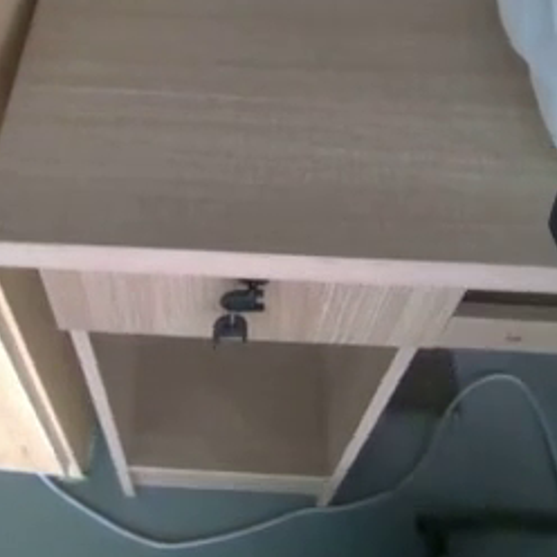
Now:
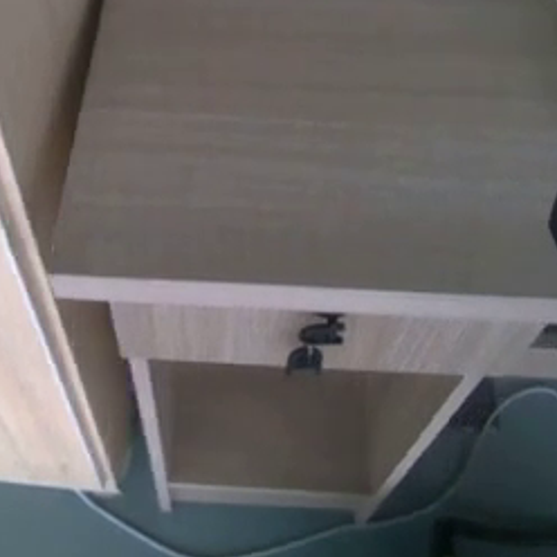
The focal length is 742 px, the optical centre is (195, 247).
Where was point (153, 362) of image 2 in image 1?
[93, 335]
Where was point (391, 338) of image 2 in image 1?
[317, 306]
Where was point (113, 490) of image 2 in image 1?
[77, 475]
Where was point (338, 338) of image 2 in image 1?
[258, 304]
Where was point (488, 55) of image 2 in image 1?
[416, 34]
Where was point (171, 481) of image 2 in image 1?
[132, 465]
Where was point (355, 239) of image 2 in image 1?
[274, 207]
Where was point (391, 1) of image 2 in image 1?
out of view
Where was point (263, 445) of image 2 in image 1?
[224, 429]
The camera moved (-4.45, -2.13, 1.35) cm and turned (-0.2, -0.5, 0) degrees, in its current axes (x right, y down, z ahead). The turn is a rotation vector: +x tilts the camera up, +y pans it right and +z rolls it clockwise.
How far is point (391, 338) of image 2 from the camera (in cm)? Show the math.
Same point in image 1: (317, 306)
Lens distortion: small
Corrected for the turn = (317, 306) rotated by (0.2, 0.5, 0) degrees = (324, 303)
Shift in x = 324 - 391 = -67 px
Pixels from centre = 324 - 195 = 129 px
Depth = (focal length * move right - pixels from centre * move ahead) / shift = (742 * (-4.45) - 129 * 1.35) / (-67) = (-3301.9 - 174.15) / (-67) = -3476.05 / (-67) = 51.9 cm
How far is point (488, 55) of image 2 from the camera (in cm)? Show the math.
Same point in image 1: (416, 34)
Lens distortion: small
Corrected for the turn = (416, 34) rotated by (0.2, 0.5, 0) degrees = (423, 31)
Shift in x = 423 - 488 = -65 px
Pixels from centre = 423 - 195 = 228 px
Depth = (focal length * move right - pixels from centre * move ahead) / shift = (742 * (-4.45) - 228 * 1.35) / (-65) = (-3301.9 - 307.8) / (-65) = -3609.7 / (-65) = 55.5 cm
